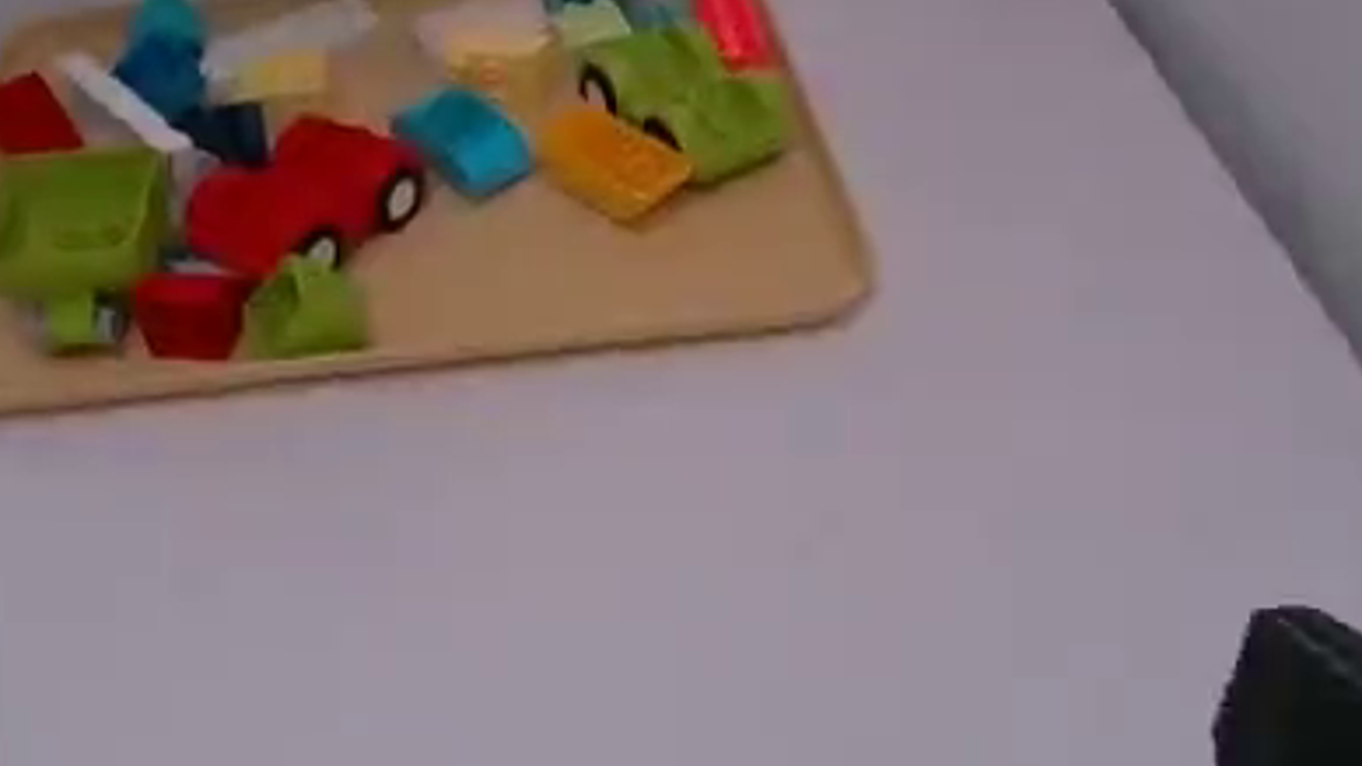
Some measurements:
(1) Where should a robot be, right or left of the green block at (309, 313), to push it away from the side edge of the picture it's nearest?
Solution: left
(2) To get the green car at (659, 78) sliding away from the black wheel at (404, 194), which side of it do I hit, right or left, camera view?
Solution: left
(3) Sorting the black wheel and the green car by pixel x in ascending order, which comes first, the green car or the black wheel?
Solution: the black wheel
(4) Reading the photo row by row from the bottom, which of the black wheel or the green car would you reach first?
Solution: the black wheel
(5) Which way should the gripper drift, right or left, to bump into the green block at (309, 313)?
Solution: left
